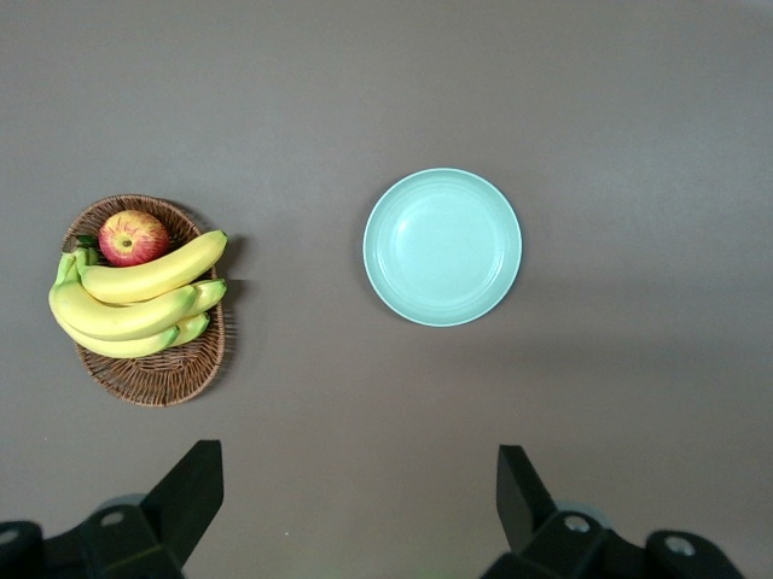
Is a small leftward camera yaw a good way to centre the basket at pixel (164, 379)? yes
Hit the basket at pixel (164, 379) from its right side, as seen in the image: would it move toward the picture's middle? no
